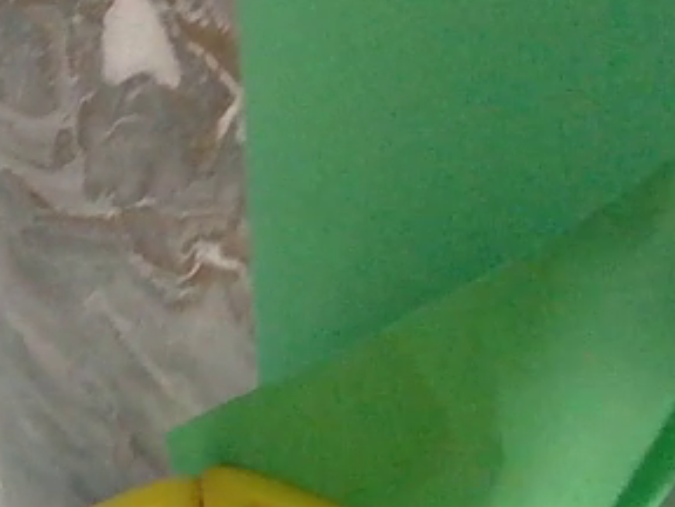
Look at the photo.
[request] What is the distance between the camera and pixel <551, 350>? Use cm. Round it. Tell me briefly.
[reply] Looks like 9 cm.
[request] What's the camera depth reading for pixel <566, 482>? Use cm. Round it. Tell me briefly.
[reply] Looks like 9 cm.
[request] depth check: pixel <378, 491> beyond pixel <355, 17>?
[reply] No.
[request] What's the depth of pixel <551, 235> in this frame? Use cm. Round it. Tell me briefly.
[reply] Looks like 9 cm.
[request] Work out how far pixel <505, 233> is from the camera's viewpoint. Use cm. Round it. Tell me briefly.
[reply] It's 10 cm away.
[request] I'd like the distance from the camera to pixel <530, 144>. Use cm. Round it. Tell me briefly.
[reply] 9 cm or so.
